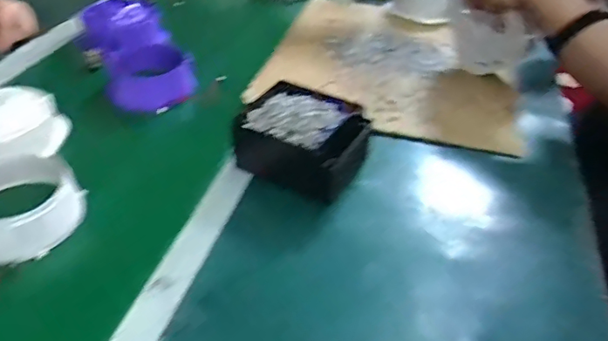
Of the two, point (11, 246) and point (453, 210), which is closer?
point (11, 246)

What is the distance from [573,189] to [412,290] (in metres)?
0.27

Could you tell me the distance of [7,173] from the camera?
58.4 centimetres

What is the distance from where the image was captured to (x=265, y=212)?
1.954 feet

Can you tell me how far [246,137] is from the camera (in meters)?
0.64

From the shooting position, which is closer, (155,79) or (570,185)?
(570,185)

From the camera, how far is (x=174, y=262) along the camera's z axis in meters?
0.55

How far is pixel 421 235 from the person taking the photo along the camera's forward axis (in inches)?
23.22

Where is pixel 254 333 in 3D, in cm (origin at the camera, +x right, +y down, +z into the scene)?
(-4.5, 14.8, 50.1)

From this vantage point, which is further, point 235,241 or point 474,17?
point 474,17

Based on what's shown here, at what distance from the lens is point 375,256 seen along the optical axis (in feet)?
1.86

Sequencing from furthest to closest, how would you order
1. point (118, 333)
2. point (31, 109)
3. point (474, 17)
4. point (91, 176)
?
1. point (474, 17)
2. point (91, 176)
3. point (31, 109)
4. point (118, 333)

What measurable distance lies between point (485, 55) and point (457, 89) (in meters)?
0.11

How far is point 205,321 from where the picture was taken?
0.51 metres

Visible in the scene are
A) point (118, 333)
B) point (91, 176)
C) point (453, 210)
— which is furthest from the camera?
point (91, 176)

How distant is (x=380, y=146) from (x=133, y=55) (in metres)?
0.39

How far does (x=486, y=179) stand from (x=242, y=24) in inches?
29.16

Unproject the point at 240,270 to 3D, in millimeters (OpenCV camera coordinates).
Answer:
(-63, 99, 541)

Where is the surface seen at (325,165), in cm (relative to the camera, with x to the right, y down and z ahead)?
(2.4, -0.6, 59.8)

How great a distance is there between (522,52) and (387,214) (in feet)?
1.26

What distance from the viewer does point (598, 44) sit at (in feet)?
2.20

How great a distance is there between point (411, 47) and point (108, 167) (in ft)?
1.83

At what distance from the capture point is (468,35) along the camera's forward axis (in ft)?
2.90
